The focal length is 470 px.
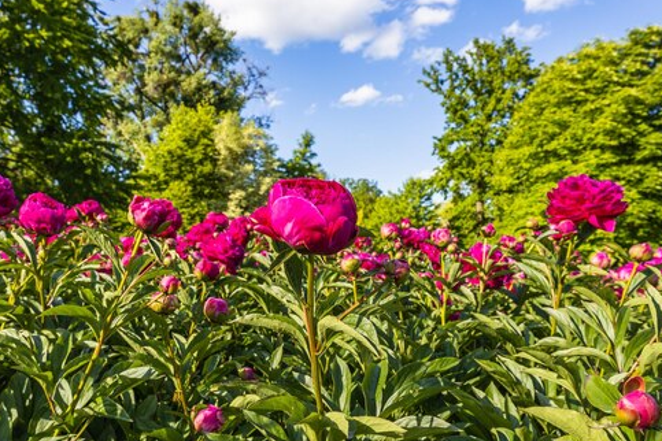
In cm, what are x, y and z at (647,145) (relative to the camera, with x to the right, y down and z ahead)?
(883, -209, 1374)

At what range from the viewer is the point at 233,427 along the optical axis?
48.2 inches

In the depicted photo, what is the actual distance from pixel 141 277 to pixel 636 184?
1532 cm

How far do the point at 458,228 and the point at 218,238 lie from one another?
16.7 m

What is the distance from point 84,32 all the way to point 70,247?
10.1 meters

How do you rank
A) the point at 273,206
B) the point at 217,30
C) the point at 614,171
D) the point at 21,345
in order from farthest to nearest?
the point at 217,30, the point at 614,171, the point at 21,345, the point at 273,206

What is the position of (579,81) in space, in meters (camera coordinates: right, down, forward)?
(7.81, -4.40, 15.38)

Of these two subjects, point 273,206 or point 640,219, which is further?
point 640,219

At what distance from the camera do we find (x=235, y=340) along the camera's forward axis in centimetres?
186

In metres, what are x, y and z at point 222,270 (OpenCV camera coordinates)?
(-0.47, 0.22, 1.98)

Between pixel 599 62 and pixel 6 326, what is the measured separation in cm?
1733

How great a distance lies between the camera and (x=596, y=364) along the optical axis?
1.50m

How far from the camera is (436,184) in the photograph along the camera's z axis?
1901 centimetres

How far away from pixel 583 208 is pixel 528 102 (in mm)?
15916

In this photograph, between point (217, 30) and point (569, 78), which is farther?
point (217, 30)

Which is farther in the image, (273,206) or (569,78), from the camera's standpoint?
(569,78)

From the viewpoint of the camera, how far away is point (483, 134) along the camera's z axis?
63.1ft

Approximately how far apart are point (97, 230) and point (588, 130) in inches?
602

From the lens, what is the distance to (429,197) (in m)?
18.5

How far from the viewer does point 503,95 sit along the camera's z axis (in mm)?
19749

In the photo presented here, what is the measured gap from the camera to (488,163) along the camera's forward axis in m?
18.3

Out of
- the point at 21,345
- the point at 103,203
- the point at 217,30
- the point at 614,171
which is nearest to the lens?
the point at 21,345

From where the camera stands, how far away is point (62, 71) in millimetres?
10781
